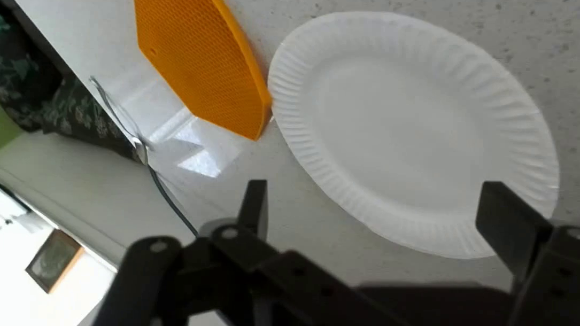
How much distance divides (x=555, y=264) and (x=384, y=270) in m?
0.441

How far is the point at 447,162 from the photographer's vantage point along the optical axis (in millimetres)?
286

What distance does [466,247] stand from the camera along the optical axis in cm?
32.3

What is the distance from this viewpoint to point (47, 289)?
3.806 ft

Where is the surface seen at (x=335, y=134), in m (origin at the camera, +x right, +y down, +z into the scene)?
(0.041, -0.025, 0.345)

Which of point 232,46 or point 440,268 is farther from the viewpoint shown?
point 440,268

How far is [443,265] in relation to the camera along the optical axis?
416mm

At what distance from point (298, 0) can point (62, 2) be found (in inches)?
14.05

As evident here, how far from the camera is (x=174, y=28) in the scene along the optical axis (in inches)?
14.38

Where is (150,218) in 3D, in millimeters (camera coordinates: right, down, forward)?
(-405, 160, 1152)

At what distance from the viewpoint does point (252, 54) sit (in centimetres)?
33.1

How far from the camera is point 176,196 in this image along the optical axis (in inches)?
33.70

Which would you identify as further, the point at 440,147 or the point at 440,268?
the point at 440,268

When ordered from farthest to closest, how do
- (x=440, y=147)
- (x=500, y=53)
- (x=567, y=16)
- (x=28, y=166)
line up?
1. (x=28, y=166)
2. (x=440, y=147)
3. (x=500, y=53)
4. (x=567, y=16)

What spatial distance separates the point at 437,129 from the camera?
0.270m

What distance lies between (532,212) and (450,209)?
197 mm

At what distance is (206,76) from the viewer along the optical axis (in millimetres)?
396

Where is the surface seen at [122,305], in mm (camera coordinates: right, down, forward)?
(-37, 31, 87)

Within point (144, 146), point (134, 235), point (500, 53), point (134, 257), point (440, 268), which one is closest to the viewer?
point (134, 257)

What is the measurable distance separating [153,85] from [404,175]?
0.340 meters

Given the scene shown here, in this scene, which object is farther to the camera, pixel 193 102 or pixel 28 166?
pixel 28 166

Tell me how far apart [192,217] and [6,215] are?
110.0cm
